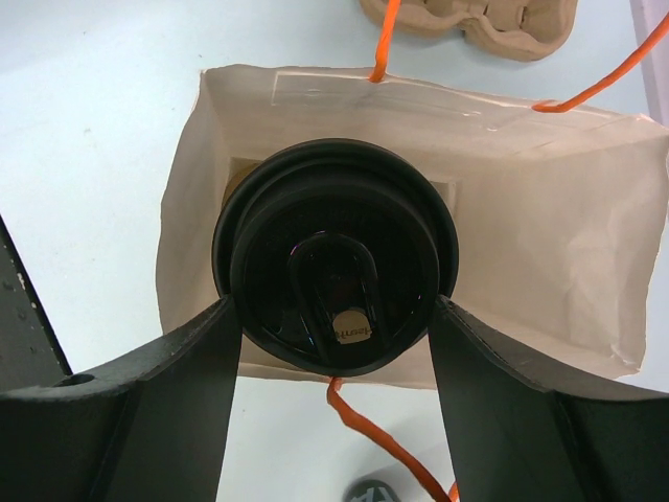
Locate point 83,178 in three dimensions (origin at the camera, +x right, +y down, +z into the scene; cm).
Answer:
(-23.8, -7.0, 37.6)

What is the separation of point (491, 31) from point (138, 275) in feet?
1.332

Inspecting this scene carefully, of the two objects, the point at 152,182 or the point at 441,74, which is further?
the point at 441,74

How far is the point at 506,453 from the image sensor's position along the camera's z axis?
0.253 ft

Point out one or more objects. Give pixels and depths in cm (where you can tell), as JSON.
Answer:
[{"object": "orange handles", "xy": [384, 43]}, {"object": "bag", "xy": [554, 231], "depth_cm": 24.1}]

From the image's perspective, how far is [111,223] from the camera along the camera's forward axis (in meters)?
0.385

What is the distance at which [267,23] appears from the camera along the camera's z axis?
39.3cm

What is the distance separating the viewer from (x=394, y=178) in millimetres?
136

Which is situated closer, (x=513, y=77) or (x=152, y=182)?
(x=152, y=182)

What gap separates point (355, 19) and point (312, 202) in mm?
356

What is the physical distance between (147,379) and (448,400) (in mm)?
82

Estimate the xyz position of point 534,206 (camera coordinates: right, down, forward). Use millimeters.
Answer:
(120, -29, 249)

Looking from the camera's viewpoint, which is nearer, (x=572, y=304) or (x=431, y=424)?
(x=572, y=304)

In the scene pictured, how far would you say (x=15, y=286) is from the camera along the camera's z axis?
0.372 metres

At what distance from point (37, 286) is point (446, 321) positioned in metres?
0.406

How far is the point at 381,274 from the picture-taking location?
13.9 centimetres

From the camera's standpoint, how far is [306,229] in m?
0.133

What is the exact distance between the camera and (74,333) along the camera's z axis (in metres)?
0.388
